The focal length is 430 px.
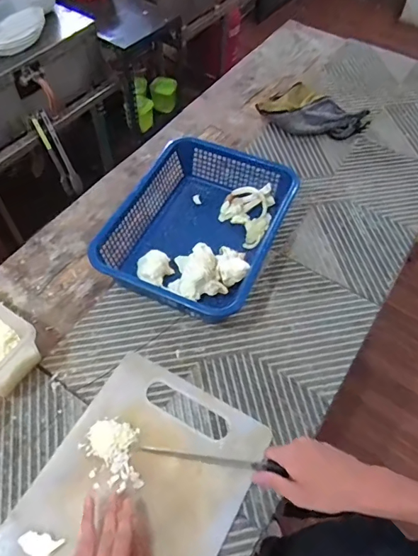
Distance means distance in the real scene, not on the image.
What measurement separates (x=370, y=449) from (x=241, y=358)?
121.8 cm

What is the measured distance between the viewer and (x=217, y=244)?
0.785 m

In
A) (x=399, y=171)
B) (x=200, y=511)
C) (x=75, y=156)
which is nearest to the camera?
(x=200, y=511)

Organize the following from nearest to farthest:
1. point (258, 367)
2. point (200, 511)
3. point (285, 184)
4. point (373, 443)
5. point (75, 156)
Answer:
point (200, 511)
point (258, 367)
point (285, 184)
point (373, 443)
point (75, 156)

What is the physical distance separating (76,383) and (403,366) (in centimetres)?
138.9

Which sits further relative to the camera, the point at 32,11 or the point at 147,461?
the point at 32,11

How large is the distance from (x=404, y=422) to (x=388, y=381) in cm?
15.3

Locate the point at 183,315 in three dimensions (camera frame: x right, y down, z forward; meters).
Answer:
(-0.043, 0.063, 0.711)

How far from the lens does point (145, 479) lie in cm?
56.9

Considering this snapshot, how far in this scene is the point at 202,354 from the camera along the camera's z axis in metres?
0.675

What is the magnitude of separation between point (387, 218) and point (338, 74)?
0.483 metres

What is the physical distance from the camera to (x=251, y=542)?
1.775ft

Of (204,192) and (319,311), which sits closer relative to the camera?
(319,311)

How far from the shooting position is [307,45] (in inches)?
45.87

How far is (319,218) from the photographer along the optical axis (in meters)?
0.826

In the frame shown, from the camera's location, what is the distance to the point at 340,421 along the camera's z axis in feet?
5.457

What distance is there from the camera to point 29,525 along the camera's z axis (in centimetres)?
53.6

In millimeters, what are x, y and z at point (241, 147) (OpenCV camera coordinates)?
(70, -285, 939)

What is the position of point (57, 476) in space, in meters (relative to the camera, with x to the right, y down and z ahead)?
(-0.200, 0.263, 0.570)

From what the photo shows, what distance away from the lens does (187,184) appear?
851mm

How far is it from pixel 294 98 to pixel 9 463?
908 mm

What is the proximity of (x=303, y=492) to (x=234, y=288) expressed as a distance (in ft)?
1.053

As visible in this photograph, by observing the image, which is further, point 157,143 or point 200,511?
point 157,143
